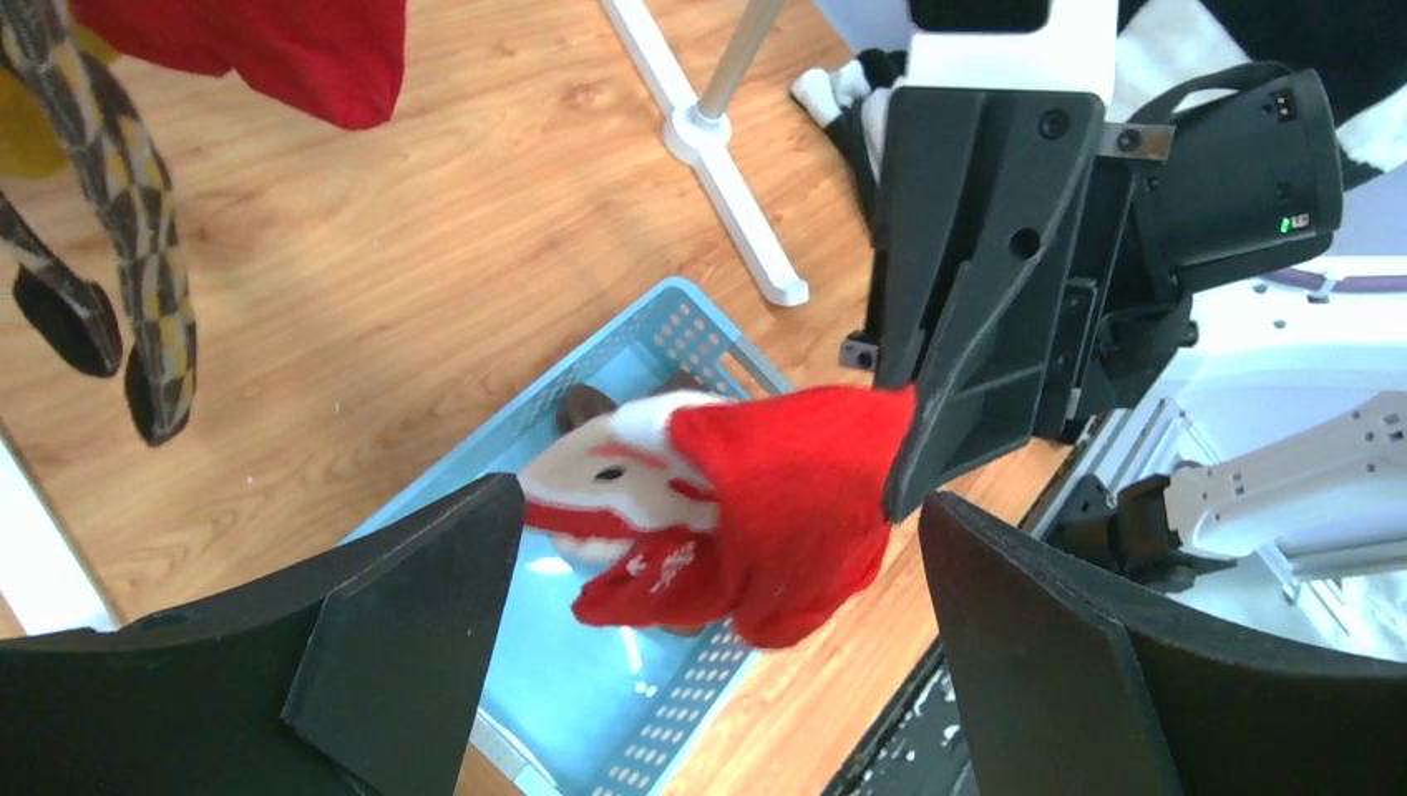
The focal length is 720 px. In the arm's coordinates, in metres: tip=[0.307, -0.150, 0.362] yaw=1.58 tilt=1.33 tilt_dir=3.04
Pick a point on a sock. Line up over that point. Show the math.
Sock: at (780, 516)
Going straight down, the gripper lands at: (712, 494)
Error right in the picture ~ 0.015 m
Error up in the picture ~ -0.003 m
Picture right, in the arm's axes = (cos(yaw), sin(yaw)) = (cos(1.58), sin(1.58)) = (-0.009, 1.000)
Picture up, in the arm's axes = (-sin(yaw), cos(yaw)) = (-1.000, -0.009)
Move = error right * picture right + error up * picture up = 0.015 * (-0.009, 1.000) + (-0.003) * (-1.000, -0.009) = (0.003, 0.015) m
Target = tip + move = (0.307, -0.150) + (0.003, 0.015) = (0.310, -0.135) m
Distance to move = sqrt(0.003**2 + 0.015**2) = 0.015 m
Lined up already (within 0.02 m)? 0.015 < 0.02, so yes
